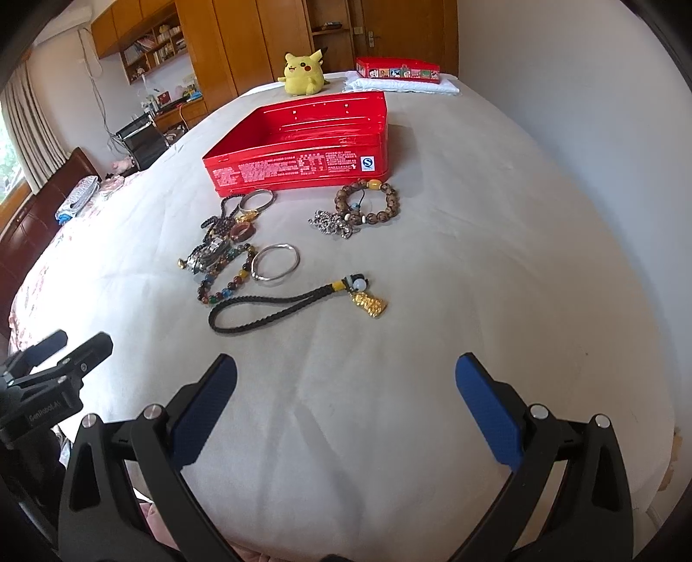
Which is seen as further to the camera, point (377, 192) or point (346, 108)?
point (346, 108)

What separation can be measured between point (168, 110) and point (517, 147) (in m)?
3.078

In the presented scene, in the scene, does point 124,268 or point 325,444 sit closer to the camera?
point 325,444

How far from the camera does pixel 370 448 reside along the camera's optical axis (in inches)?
5.58

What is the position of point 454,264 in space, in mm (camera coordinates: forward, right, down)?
(221, 95, -16)

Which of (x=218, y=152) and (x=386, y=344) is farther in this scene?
(x=218, y=152)

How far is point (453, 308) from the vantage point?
0.196 m

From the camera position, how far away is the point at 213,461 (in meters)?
0.139

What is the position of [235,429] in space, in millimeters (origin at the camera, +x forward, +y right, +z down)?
(153, -79, 103)

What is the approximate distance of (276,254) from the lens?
0.252m

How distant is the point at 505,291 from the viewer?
199mm

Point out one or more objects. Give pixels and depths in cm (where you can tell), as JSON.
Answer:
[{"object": "multicoloured bead bracelet", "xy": [225, 281]}, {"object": "red tin", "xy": [302, 146], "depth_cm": 27.4}, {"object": "black braided cord", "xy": [277, 305]}, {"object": "brown bead bracelet", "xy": [367, 202]}, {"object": "silver bangle", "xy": [276, 263]}, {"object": "bed sheet", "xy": [475, 268], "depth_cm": 21.7}]

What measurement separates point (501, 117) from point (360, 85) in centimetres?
40.7

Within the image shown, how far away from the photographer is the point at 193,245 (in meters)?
0.282

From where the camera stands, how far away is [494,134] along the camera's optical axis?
40.3 centimetres

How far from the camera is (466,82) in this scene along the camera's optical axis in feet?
5.772

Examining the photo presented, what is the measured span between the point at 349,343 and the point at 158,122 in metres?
3.056

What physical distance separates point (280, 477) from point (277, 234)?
0.227 m
